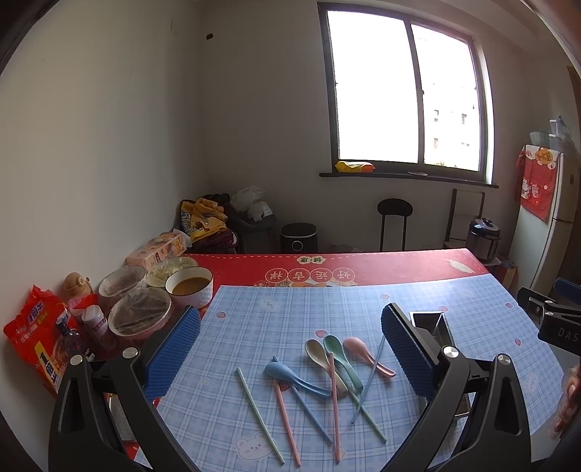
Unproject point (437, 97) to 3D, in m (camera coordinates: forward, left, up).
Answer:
(1.170, -1.156, 1.121)

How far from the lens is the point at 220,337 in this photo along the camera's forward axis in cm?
48.8

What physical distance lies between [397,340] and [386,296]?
0.558 m

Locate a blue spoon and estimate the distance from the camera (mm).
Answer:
(290, 375), 370 mm

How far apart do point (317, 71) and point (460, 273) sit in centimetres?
140.4

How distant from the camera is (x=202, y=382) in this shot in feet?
1.205

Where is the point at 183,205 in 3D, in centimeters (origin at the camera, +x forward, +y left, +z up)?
(111.1, 57.0, 19.7)

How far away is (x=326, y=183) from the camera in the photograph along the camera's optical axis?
141.9 centimetres

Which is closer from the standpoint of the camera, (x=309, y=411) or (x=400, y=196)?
(x=309, y=411)

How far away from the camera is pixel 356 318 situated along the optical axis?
52.2 centimetres

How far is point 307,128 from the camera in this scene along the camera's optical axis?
51.24 inches

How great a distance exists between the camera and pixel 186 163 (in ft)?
3.853

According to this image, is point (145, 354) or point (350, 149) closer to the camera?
point (145, 354)

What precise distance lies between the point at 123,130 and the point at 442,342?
1274 mm

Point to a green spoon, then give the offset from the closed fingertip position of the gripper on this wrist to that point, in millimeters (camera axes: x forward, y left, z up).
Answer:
[340, 358], offset (273, -106, -204)

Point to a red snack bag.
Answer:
[34, 342]

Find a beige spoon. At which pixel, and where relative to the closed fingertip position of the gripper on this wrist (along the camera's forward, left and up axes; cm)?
(319, 354), offset (28.8, -6.4, -19.9)

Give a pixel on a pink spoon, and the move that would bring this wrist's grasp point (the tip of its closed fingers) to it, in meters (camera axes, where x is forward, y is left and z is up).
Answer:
[364, 350], offset (0.278, -0.159, -0.194)

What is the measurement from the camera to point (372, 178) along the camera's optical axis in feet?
4.488

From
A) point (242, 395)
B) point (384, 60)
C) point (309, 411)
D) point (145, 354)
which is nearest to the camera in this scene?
point (145, 354)

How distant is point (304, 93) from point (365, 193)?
78.5 centimetres

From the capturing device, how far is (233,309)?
58.1cm

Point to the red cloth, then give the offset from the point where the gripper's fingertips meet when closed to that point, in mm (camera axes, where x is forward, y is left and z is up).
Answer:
[381, 263], offset (612, -327, -41)
